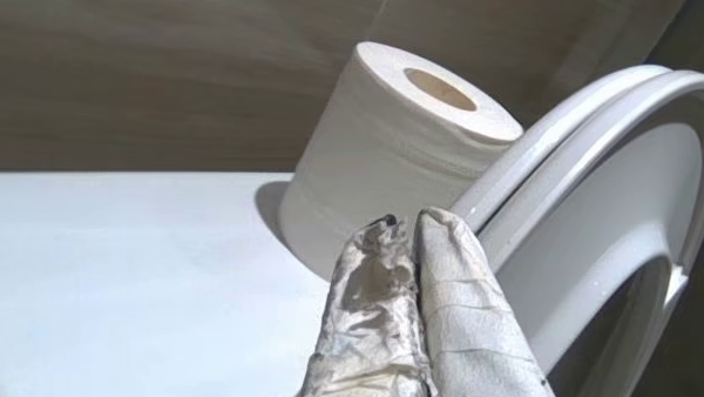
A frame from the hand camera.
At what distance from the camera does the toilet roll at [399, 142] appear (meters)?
0.35 m
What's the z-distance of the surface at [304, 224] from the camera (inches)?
15 in
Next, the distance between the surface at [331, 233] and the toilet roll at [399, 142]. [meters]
0.06 m
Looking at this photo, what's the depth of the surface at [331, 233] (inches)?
15 in
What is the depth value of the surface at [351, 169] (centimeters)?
37 cm
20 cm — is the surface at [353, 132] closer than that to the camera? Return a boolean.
false
